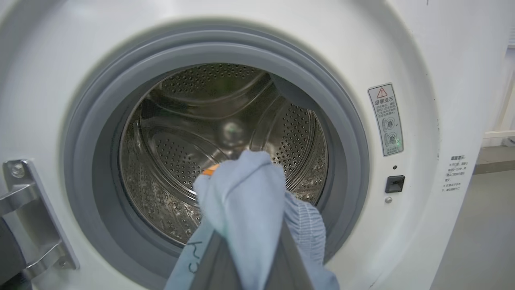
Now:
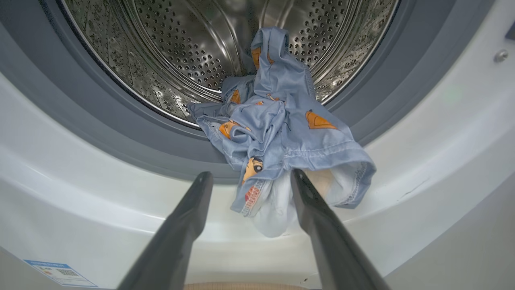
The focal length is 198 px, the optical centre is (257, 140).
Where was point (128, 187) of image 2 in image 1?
out of view
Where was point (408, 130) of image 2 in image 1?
[356, 235]
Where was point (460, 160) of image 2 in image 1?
[399, 248]
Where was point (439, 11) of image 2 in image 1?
[343, 178]
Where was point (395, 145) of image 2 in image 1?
[353, 245]
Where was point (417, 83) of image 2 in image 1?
[346, 212]
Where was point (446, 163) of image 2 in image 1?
[392, 251]
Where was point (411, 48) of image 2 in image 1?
[337, 193]
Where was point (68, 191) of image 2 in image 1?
out of view
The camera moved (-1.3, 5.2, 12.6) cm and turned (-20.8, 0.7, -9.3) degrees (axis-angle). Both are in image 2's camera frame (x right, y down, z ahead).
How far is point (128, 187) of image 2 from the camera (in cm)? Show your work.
Match in image 1: out of view, so can't triangulate
Estimated depth ≈ 19.1 cm
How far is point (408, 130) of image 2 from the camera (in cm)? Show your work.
Match in image 1: (356, 235)
Lens distortion: small
Without the rotation = (356, 235) rotated by (20.8, -0.7, 9.3) degrees = (333, 169)
Disparity in x = 333 − 408 = -75 px
Pixels from centre = 333 − 257 = 76 px
Depth = (focal length × move right − pixels from centre × move ahead) ÷ disparity = (198 × (-1.3) − 76 × 12.6) ÷ (-75) = (-257.4 − 957.6) ÷ (-75) = -1215 ÷ (-75) = 16.2 cm
